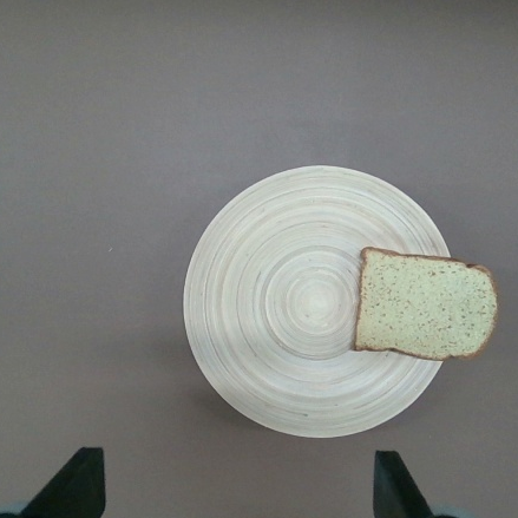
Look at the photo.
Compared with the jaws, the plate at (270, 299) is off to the right.
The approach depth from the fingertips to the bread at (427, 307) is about 317 millimeters.
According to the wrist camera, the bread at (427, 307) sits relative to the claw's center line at 12 millimeters up.
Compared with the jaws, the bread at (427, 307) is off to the right.
